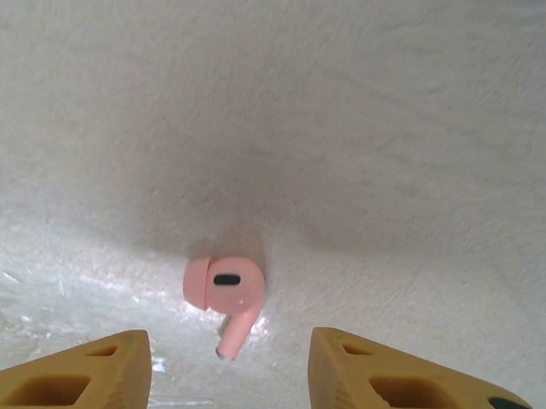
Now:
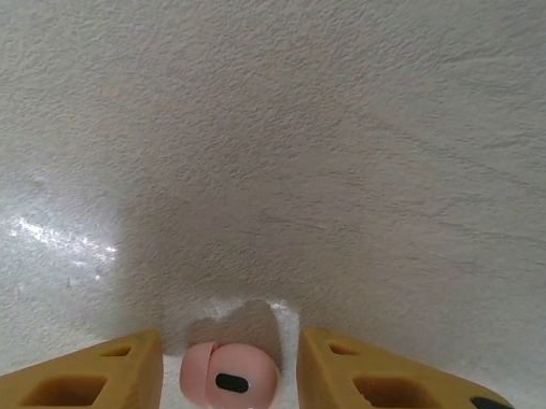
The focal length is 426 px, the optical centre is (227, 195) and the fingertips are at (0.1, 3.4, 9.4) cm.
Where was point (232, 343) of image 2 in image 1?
[226, 258]
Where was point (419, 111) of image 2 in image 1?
[367, 66]
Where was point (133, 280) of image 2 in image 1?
[145, 205]
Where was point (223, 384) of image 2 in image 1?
[219, 282]
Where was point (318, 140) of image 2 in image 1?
[294, 87]
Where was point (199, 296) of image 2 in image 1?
[200, 218]
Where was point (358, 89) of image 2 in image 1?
[322, 49]
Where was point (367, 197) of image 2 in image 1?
[331, 133]
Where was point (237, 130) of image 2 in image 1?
[233, 80]
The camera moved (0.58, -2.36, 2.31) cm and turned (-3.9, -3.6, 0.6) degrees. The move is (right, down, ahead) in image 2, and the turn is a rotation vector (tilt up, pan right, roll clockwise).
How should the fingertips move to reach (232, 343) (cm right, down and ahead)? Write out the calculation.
Same point in image 1: (226, 258)
Lens distortion: small
Without the rotation = (226, 258) rotated by (3.9, 3.6, -0.6) degrees = (253, 229)
Disparity in y = 229 − 343 = -114 px
Pixels from centre = 229 − 195 = 34 px
Depth = (focal length × move down − pixels from centre × move ahead) / disparity = (426 × (-2.36) − 34 × 2.31) / (-114) = (-1005.36 − 78.54) / (-114) = -1083.9 / (-114) = 9.5 cm
Right of the camera = (x − centre x) × depth / focal length = (232 − 227) × 9.5 / 426 = 0.1 cm
Down from the camera = (y − centre y) × depth / focal length = (343 − 195) × 9.5 / 426 = 3.3 cm
From the fingertips = (right, down, depth) − fingertips = (0.1, 3.3, 9.5) − (0.1, 3.4, 9.4) = (0.0, -0.1, 0.1) cm
Between the fingers? yes
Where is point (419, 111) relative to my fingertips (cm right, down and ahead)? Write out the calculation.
Same point in image 1: (367, 66)
Lens distortion: small
Without the rotation = (367, 66) rotated by (3.9, 3.6, -0.6) degrees = (400, 28)
Disparity in y = 28 − 111 = -83 px
Pixels from centre = 28 − 195 = -167 px
Depth = (focal length × move down − pixels from centre × move ahead) / disparity = (426 × (-2.36) − (-167) × 2.31) / (-83) = (-1005.36 − (-385.77)) / (-83) = -619.59 / (-83) = 7.5 cm
Right of the camera = (x − centre x) × depth / focal length = (419 − 227) × 7.5 / 426 = 3.4 cm
Down from the camera = (y − centre y) × depth / focal length = (111 − 195) × 7.5 / 426 = -1.5 cm
From the fingertips = (right, down, depth) − fingertips = (3.4, -1.5, 7.5) − (0.1, 3.4, 9.4) = (3.3, -4.9, -1.9) cm
Between the fingers? no
